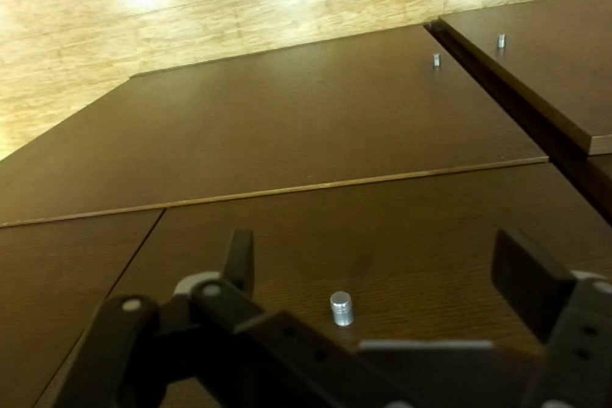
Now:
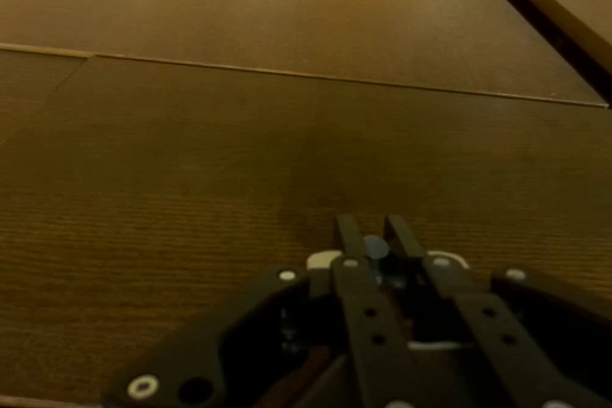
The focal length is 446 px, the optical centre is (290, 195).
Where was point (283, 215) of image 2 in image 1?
[293, 287]
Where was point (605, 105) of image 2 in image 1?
[546, 158]
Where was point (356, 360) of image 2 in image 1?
on the gripper
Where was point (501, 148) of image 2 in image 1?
[454, 210]
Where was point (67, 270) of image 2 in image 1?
hidden
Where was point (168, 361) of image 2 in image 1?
on the gripper
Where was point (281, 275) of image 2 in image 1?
on the gripper
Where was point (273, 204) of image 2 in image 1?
[287, 281]
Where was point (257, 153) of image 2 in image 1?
[276, 249]
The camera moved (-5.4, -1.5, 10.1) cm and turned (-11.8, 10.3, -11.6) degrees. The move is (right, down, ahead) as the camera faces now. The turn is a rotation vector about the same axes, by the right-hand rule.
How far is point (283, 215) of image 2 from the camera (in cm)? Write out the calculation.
Same point in image 1: (293, 287)
Lens distortion: small
With the camera's turn undone = (293, 287) rotated by (11.8, -10.3, 11.6) degrees = (204, 186)
Disparity in x = 204 - 283 = -79 px
Pixels from centre = 204 - 290 = -86 px
Depth = (focal length * move right - pixels from centre * move ahead) / disparity = (446 * (-5.4) - (-86) * 10.1) / (-79) = (-2408.4 - (-868.6)) / (-79) = -1539.8 / (-79) = 19.5 cm
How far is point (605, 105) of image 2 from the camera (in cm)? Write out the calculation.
Same point in image 1: (546, 158)
Lens distortion: small
With the camera's turn undone = (546, 158) rotated by (11.8, -10.3, 11.6) degrees = (465, 113)
Disparity in x = 465 - 605 = -140 px
Pixels from centre = 465 - 290 = 175 px
Depth = (focal length * move right - pixels from centre * move ahead) / disparity = (446 * (-5.4) - 175 * 10.1) / (-140) = (-2408.4 - 1767.5) / (-140) = -4175.9 / (-140) = 29.8 cm
